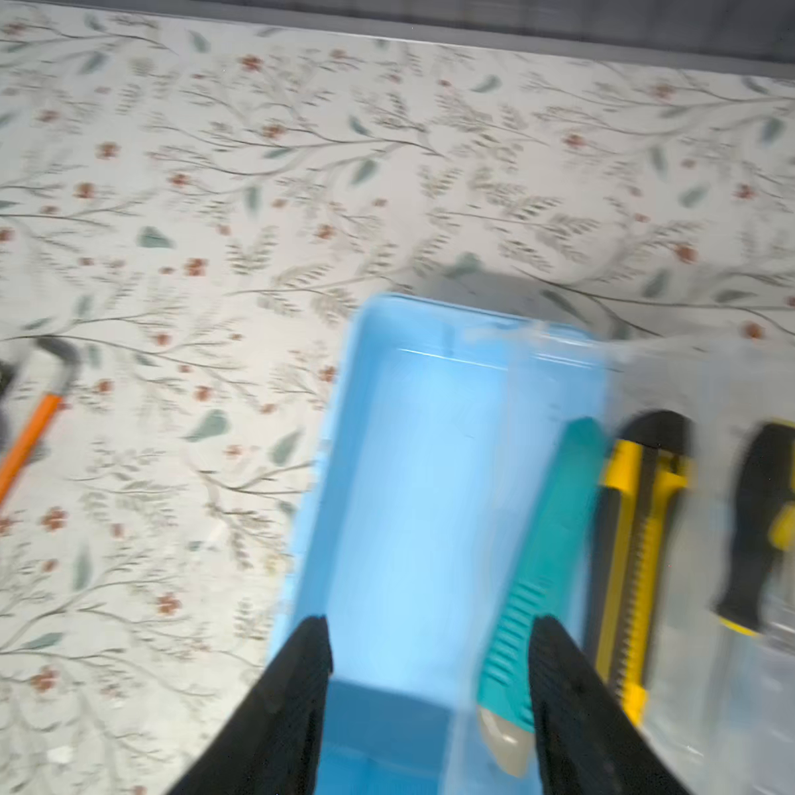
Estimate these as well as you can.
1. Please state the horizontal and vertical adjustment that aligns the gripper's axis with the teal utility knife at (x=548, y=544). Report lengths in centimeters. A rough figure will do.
Right: 6 centimeters; down: 8 centimeters
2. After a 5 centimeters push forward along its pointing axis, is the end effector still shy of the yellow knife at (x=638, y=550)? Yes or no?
Yes
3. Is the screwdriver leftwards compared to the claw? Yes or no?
No
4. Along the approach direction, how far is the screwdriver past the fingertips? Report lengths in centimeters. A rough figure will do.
Approx. 7 centimeters
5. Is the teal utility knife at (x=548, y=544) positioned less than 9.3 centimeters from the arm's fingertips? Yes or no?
No
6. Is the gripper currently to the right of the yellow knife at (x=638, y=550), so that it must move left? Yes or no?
No
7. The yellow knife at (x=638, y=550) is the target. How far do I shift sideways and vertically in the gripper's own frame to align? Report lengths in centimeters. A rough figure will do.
Right: 10 centimeters; down: 8 centimeters
